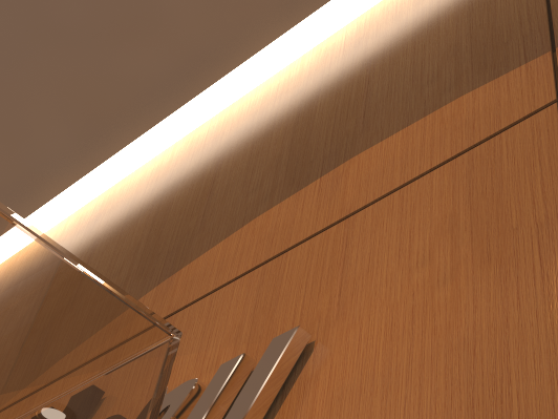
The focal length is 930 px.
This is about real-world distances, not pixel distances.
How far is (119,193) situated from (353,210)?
1.20 m

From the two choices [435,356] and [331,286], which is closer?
[435,356]

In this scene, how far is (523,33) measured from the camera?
5.57 feet

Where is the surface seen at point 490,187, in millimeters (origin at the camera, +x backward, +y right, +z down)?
(-1476, 340, -35)

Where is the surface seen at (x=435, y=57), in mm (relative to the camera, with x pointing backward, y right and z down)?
(-1888, 322, -313)

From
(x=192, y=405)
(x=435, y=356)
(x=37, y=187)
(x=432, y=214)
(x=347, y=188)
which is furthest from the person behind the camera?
(x=37, y=187)

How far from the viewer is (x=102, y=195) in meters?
2.88

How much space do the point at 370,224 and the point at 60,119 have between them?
1274 millimetres

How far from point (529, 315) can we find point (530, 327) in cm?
2

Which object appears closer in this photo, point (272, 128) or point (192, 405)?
point (192, 405)

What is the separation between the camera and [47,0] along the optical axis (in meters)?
2.38

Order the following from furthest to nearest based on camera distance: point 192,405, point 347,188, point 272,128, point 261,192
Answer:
1. point 272,128
2. point 261,192
3. point 347,188
4. point 192,405

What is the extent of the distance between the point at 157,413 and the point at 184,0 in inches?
59.4

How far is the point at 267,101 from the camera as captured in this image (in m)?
2.40

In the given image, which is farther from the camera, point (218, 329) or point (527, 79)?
point (218, 329)

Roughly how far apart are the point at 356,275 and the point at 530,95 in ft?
1.41

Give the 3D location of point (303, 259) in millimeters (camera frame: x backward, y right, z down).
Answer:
(-1764, 47, 95)

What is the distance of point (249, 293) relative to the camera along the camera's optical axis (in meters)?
1.84

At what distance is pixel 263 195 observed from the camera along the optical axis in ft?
6.77

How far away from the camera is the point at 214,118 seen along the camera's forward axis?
2.60 metres

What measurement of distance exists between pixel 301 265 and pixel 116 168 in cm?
120

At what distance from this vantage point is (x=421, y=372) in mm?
1322

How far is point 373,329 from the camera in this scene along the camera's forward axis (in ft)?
4.82
